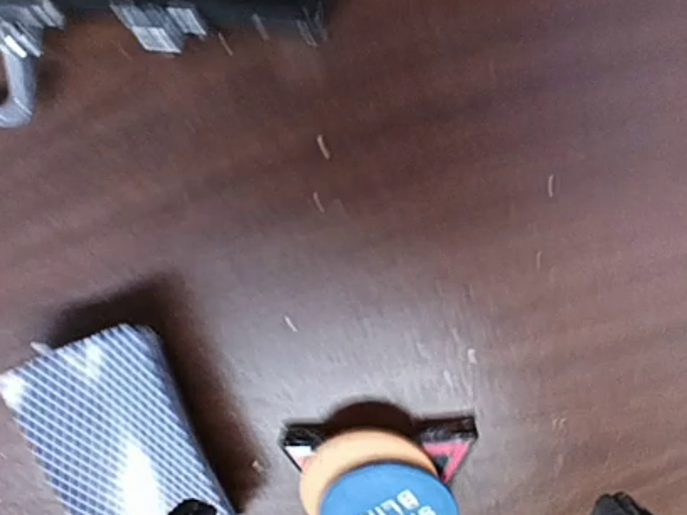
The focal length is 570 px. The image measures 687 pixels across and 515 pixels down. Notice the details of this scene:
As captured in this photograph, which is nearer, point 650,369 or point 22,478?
point 650,369

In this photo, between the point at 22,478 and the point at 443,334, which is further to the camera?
the point at 22,478

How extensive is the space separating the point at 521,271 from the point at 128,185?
137mm

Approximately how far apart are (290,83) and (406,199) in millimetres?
53

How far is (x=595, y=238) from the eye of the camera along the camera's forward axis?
0.591 feet

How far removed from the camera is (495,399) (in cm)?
19.2

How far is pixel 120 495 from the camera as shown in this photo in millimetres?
180

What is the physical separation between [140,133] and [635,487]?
0.229 m

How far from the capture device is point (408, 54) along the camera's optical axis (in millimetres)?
174

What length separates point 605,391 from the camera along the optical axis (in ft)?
0.621

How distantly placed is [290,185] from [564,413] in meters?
0.126

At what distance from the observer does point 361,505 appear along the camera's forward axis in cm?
18.3

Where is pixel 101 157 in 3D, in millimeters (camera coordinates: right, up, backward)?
(-85, 34, -187)

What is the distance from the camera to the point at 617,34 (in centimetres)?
16.7

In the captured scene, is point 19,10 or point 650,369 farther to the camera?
point 650,369

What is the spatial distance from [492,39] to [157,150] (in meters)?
0.117

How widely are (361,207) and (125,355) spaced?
9.0 cm

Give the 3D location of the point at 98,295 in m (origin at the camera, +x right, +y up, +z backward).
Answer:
(-0.089, -0.014, -0.196)

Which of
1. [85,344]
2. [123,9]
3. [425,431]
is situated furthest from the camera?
[425,431]

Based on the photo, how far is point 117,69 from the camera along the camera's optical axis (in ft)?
0.594

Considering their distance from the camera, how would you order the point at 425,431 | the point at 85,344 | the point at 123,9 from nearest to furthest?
the point at 123,9, the point at 85,344, the point at 425,431

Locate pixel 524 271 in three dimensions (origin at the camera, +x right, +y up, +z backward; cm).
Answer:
(6.0, -0.5, -18.4)

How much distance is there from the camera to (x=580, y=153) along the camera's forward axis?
17.6 centimetres
